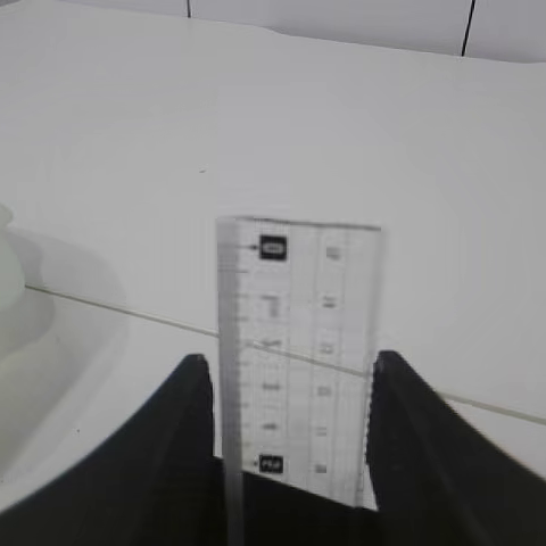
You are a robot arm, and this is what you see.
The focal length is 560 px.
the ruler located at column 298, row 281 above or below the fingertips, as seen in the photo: above
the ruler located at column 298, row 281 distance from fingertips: 2.6 centimeters
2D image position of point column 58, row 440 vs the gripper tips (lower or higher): lower
